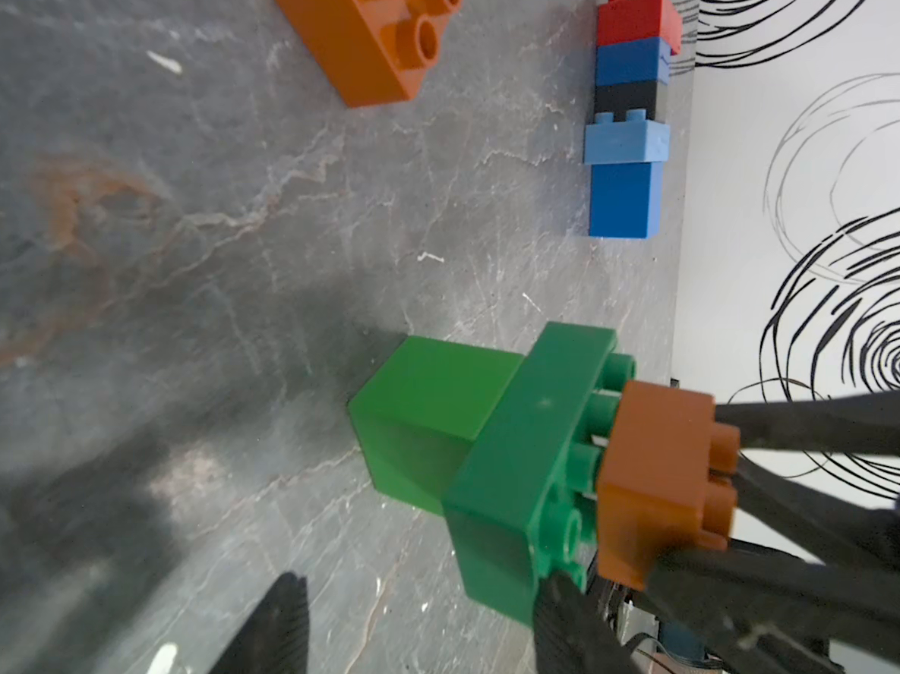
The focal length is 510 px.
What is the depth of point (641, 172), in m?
0.274
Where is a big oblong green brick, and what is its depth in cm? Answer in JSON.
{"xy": [513, 505], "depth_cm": 9.7}
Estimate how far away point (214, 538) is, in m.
0.104
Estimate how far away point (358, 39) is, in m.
0.104
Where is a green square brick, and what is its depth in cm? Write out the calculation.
Pixel: (427, 401)
Edge pixels: (378, 490), (455, 344)
Span in the image = √((455 - 378)² + (490 - 344)²) = 165 px
Actual span ≈ 4.5 cm
Depth = focal length × actual span / span in the image = 510 × 4.5 / 165 = 13.9 cm
